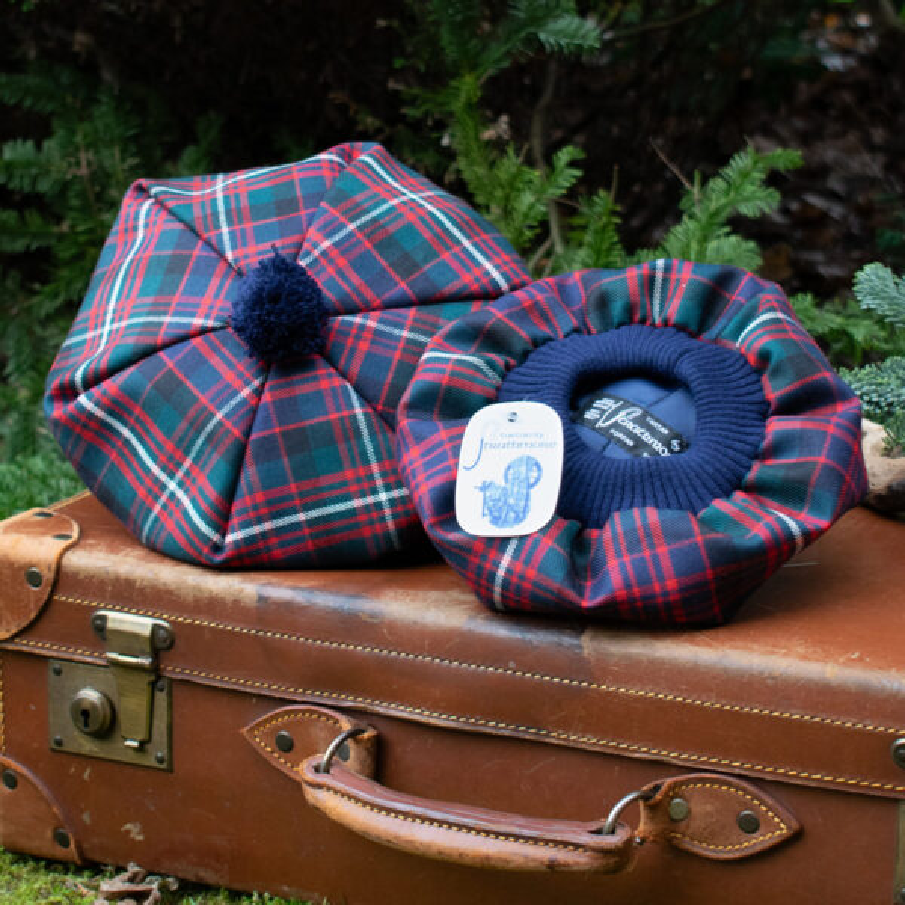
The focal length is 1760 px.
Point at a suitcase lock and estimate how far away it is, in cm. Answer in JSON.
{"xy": [115, 696], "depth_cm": 101.4}
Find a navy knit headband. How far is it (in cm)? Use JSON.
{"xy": [649, 475], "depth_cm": 91.4}
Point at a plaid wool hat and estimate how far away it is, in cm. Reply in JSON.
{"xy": [267, 356], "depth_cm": 99.2}
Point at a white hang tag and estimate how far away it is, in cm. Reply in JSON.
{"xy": [509, 469], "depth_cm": 92.0}
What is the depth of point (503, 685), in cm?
92.2
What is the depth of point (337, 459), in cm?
99.8
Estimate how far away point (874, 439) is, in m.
1.07
